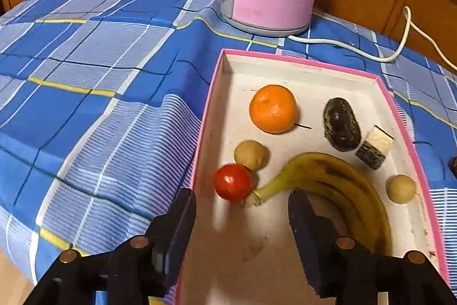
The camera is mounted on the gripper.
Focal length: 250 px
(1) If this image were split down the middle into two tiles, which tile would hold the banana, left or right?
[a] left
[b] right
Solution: b
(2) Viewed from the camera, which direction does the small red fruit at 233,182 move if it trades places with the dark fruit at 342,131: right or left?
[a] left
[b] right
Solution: b
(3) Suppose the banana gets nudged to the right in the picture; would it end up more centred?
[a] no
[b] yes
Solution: a
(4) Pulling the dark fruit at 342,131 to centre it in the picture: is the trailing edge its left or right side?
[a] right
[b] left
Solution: a
